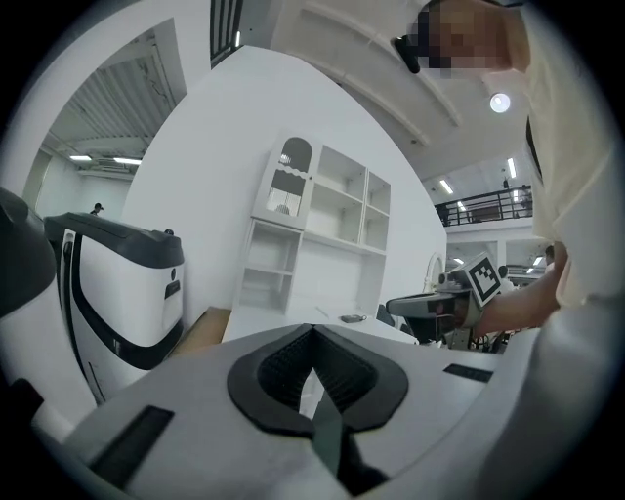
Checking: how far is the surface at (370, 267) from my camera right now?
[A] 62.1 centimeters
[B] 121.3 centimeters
[B]
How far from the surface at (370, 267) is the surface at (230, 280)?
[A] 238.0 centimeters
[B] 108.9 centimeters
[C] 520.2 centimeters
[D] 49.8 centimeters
[B]
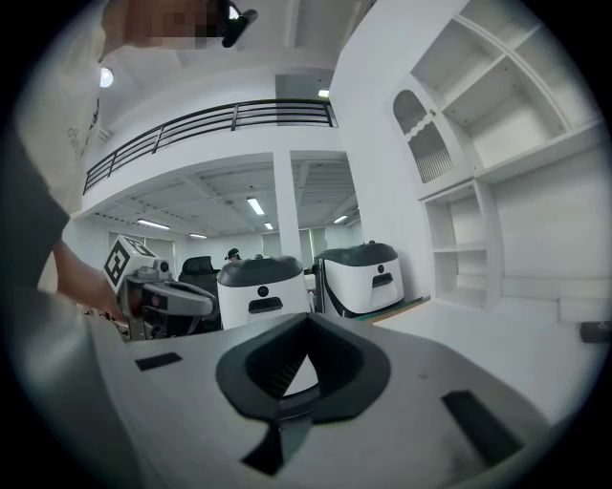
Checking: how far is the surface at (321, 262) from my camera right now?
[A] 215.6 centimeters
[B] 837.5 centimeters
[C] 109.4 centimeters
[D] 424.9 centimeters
[C]
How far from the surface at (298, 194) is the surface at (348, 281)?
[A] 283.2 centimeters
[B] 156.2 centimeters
[A]
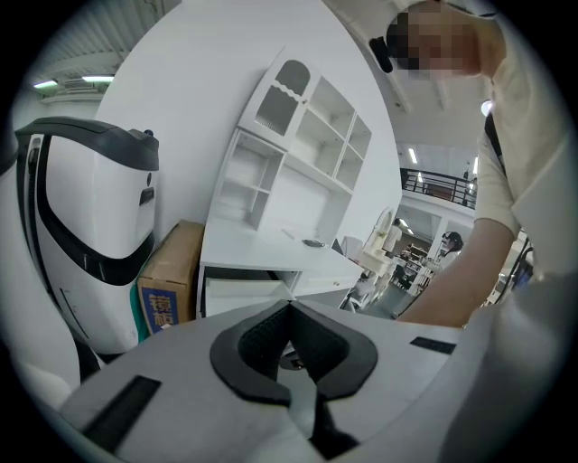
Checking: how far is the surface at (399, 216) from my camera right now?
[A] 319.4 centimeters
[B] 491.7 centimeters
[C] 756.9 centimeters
[B]
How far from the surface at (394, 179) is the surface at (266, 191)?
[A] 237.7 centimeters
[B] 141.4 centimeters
[A]
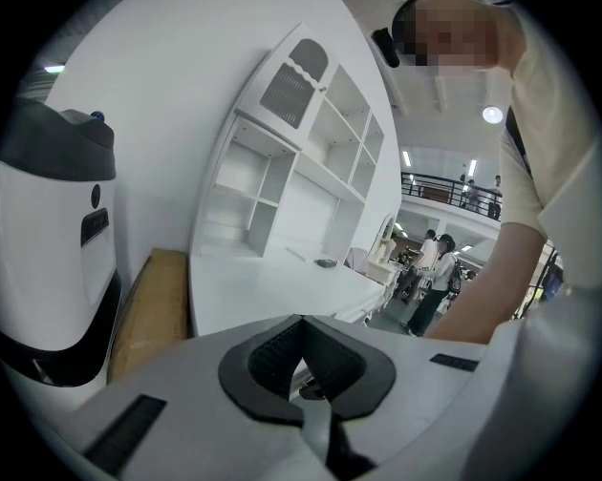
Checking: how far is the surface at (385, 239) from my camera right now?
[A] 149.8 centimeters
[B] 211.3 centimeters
[B]
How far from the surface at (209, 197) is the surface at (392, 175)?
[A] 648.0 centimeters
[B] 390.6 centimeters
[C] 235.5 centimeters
[C]
